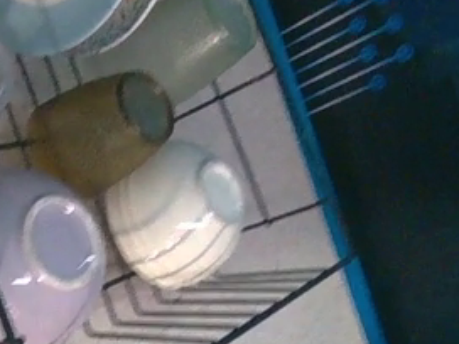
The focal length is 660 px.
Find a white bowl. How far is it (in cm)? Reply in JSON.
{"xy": [176, 211], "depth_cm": 45.1}
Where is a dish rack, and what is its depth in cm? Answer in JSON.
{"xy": [145, 334], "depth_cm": 50.0}
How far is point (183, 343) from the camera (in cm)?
52.6
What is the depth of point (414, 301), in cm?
77.4
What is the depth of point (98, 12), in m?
0.352
